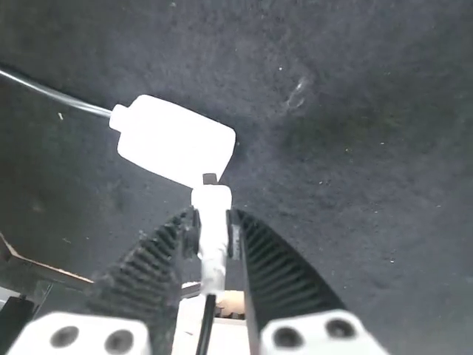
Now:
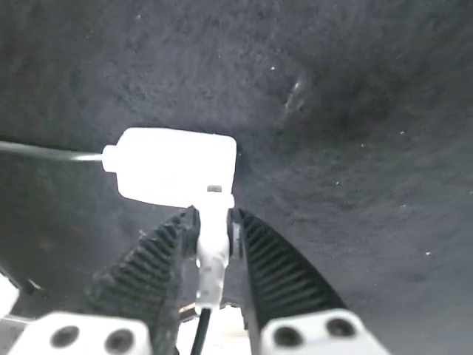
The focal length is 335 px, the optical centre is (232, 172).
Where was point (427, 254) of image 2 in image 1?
[391, 261]
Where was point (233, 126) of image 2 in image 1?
[236, 115]
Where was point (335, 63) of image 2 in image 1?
[333, 71]
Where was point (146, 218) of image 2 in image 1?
[140, 193]
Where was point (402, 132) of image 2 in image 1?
[382, 143]
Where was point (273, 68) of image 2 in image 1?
[280, 68]
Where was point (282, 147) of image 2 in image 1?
[277, 141]
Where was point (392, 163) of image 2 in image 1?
[370, 170]
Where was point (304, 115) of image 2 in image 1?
[300, 113]
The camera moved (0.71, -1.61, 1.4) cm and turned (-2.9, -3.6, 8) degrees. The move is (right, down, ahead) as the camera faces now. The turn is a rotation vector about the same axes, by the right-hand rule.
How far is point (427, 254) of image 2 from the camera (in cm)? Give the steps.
In image 1: (391, 261)
Lens distortion: small
With the camera's turn undone = (391, 261) rotated by (2.9, 3.6, -8) degrees = (426, 221)
Shift in y = 221 − 254 = -33 px
Pixels from centre = 221 − 172 = 49 px
Depth = (focal length × move down − pixels from centre × move ahead) ÷ shift = (335 × (-1.61) − 49 × 1.4) ÷ (-33) = (-539.35 − 68.6) ÷ (-33) = -607.95 ÷ (-33) = 18.4 cm
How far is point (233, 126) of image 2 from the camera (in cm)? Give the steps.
In image 1: (236, 115)
Lens distortion: small
With the camera's turn undone = (236, 115) rotated by (2.9, 3.6, -8) degrees = (248, 96)
Shift in y = 96 − 126 = -30 px
Pixels from centre = 96 − 172 = -76 px
Depth = (focal length × move down − pixels from centre × move ahead) ÷ shift = (335 × (-1.61) − (-76) × 1.4) ÷ (-30) = (-539.35 − (-106.4)) ÷ (-30) = -432.95 ÷ (-30) = 14.4 cm
